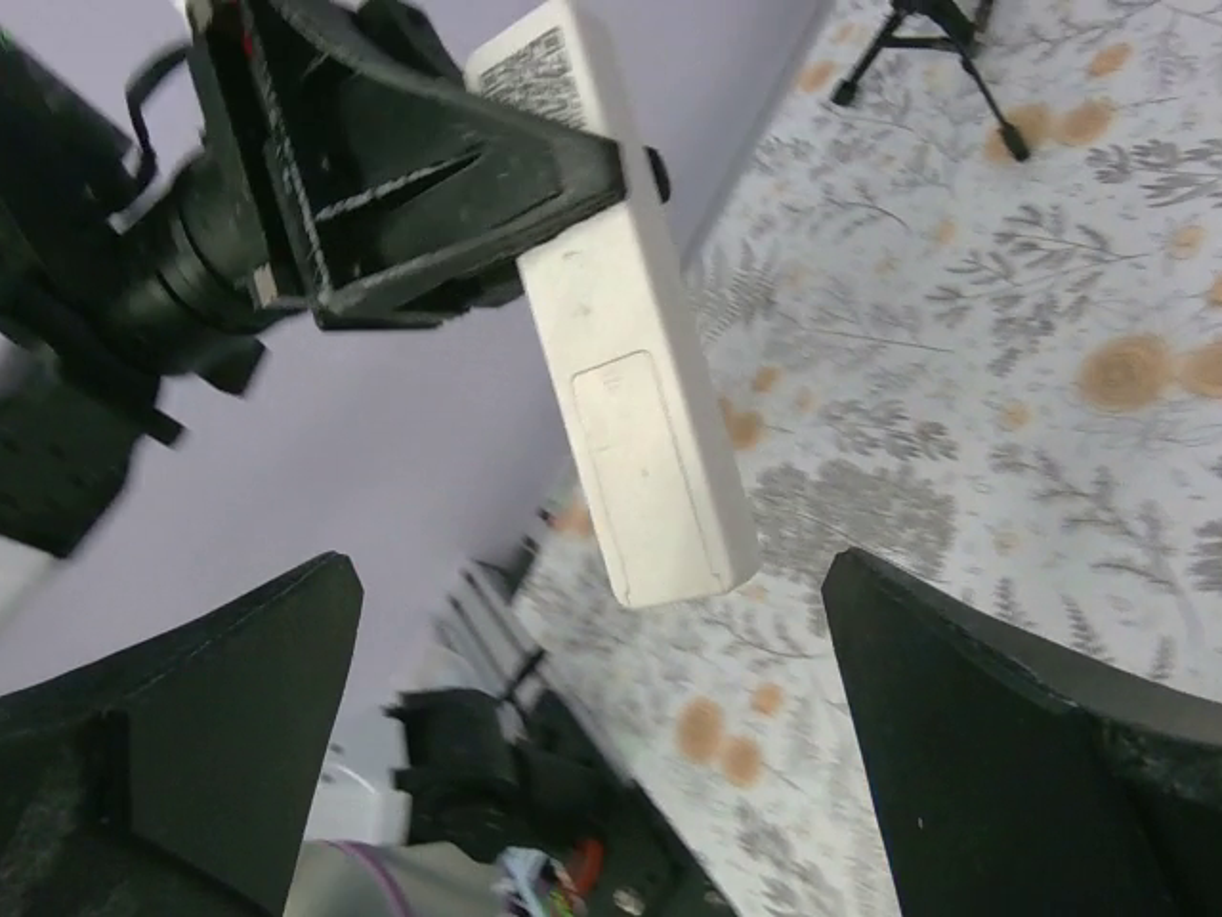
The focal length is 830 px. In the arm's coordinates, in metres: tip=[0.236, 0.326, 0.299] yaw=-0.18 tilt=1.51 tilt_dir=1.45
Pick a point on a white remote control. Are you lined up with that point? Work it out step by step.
White remote control: pixel (669, 507)
Where the gripper would land if lowered straight down: (1207, 805)
Offset right in the picture ≈ -0.016 m
Offset up in the picture ≈ 0.036 m
Picture right, in the arm's axes = (cos(yaw), sin(yaw)) = (cos(-0.18), sin(-0.18)) = (0.984, -0.179)
Picture up, in the arm's axes = (-sin(yaw), cos(yaw)) = (0.179, 0.984)
Move = offset right × picture right + offset up × picture up = -0.016 × (0.984, -0.179) + 0.036 × (0.179, 0.984) = (-0.009, 0.038) m
Target = tip + move = (0.236, 0.326) + (-0.009, 0.038) = (0.227, 0.364) m
Distance to move = √((-0.009)² + 0.038²) = 0.039 m
Lined up (within 0.02 m)? 0.039 ≥ 0.02, so no
